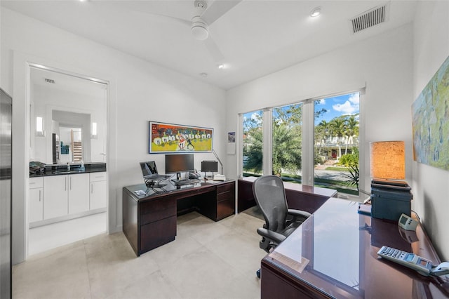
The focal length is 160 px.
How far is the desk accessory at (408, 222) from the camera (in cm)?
122.1
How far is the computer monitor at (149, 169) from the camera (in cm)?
251.0
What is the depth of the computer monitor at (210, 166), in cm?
340.0
